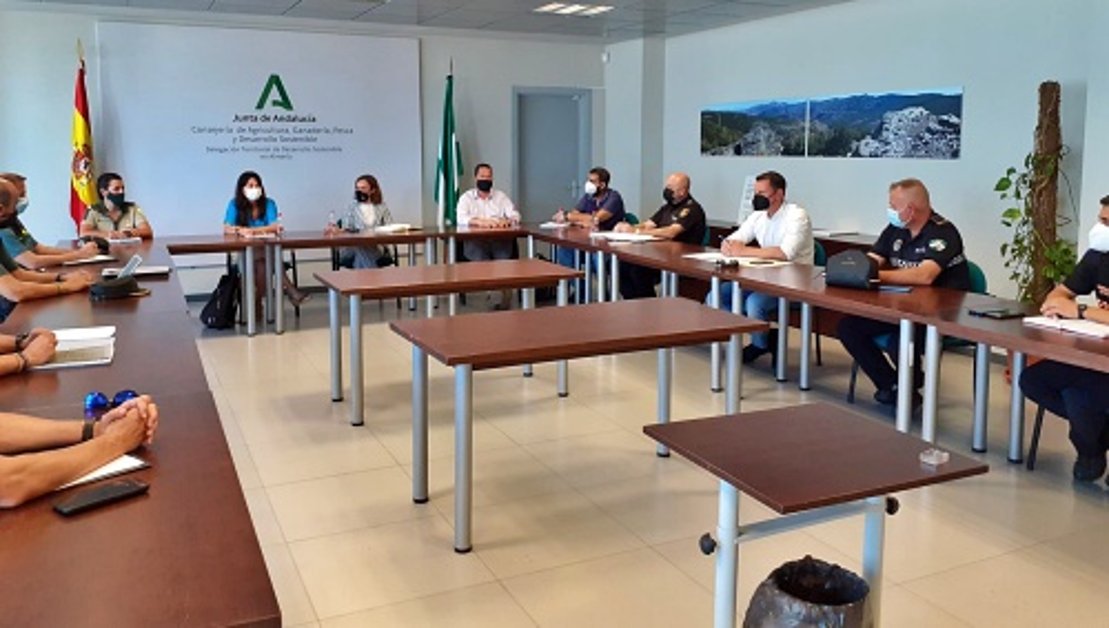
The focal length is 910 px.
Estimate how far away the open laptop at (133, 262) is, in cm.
454.9
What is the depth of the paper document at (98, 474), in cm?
178.2
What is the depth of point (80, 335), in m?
3.039
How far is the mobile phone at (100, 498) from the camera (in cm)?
163.0
